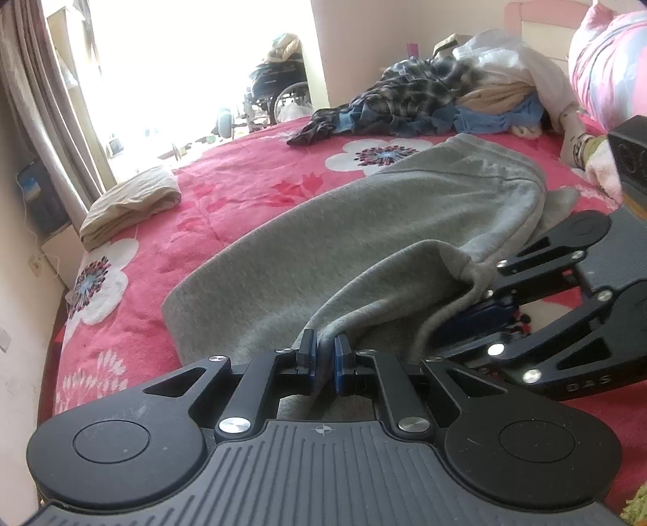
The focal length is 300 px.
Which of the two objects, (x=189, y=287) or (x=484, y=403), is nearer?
(x=484, y=403)

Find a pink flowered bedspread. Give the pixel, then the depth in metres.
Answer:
(243, 190), 0.530 metres

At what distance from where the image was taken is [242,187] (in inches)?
21.45

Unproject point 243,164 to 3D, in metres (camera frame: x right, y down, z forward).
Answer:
(-0.186, -0.232, 0.643)

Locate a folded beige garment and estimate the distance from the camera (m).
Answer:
(130,206), 0.472 m

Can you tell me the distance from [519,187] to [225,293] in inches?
13.77

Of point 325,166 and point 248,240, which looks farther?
point 325,166

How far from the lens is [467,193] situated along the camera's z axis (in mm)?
335

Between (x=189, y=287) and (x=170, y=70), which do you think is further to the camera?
(x=170, y=70)

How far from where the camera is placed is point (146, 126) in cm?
170.4

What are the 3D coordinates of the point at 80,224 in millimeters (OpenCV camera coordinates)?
(-1188, -203, 1107)

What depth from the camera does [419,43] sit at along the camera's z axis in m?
1.480

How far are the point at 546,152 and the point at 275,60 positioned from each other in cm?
198.7

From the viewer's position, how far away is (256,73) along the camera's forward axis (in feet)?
6.175

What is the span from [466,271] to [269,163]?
0.542 metres

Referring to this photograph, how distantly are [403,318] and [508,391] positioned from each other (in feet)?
0.349

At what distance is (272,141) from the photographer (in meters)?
0.731

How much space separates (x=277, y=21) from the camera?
1.746 m

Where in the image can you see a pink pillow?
[611, 69]

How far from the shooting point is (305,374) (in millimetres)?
104

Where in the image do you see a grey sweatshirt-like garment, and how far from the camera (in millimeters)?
[364,227], 321 millimeters
